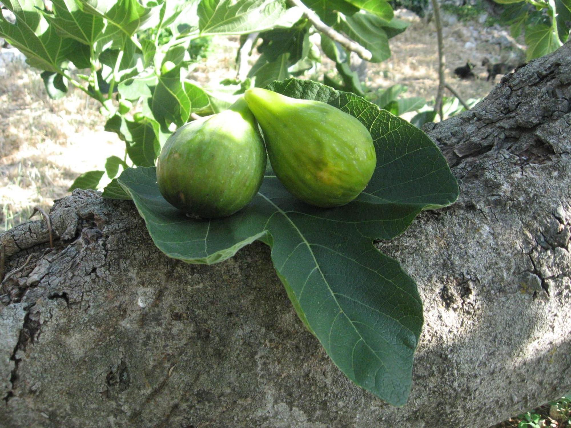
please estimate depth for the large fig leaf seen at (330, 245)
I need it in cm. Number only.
36.2
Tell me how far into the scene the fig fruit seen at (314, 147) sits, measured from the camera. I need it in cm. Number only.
34.7
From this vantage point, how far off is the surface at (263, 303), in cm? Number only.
36.2
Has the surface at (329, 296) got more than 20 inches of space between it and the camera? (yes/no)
No
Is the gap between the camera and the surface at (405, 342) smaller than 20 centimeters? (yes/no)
No
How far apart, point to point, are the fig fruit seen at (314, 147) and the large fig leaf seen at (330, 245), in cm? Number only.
4.7
